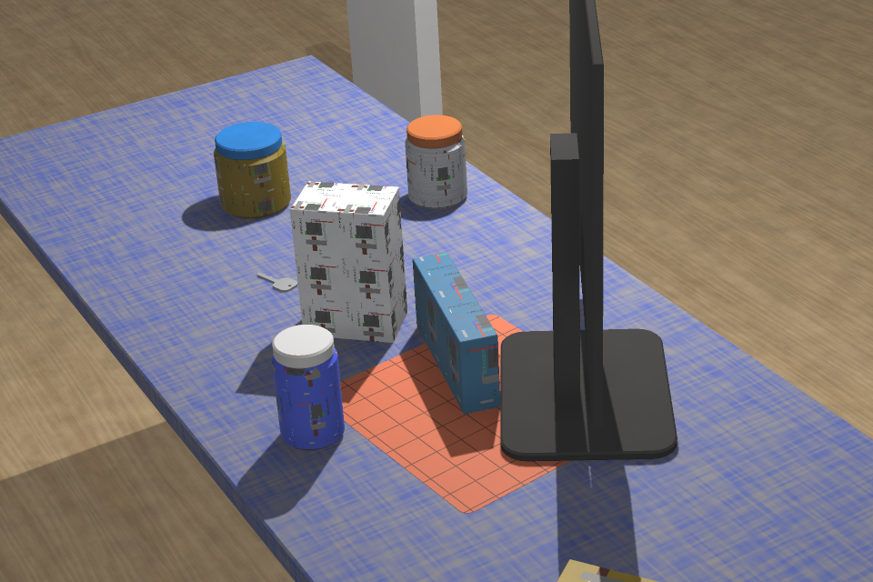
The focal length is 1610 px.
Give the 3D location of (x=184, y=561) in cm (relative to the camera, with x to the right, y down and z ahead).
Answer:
(-43.3, 46.4, 276.3)

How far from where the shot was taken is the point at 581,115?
55.77 inches

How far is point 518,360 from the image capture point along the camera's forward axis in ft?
5.490

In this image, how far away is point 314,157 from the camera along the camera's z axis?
2.132 m

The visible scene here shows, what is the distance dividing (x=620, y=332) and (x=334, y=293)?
30.7 centimetres

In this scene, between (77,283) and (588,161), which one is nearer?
(588,161)

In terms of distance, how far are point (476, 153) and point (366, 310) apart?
2381mm

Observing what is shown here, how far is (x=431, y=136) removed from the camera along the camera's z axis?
1940mm

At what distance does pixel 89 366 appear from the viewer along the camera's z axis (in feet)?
10.852

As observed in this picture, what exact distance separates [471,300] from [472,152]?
2463 millimetres

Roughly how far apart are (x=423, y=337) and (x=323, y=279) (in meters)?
0.126

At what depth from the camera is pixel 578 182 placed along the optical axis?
4.841 ft

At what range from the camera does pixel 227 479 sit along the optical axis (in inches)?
60.78

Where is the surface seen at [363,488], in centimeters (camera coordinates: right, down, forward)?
(-6.9, 18.6, 151.8)

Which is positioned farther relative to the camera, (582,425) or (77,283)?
(77,283)

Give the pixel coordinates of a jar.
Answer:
[436,162]

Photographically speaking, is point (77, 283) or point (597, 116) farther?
point (77, 283)

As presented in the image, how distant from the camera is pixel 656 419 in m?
1.572

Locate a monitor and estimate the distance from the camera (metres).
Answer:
(631,356), 1.669 metres
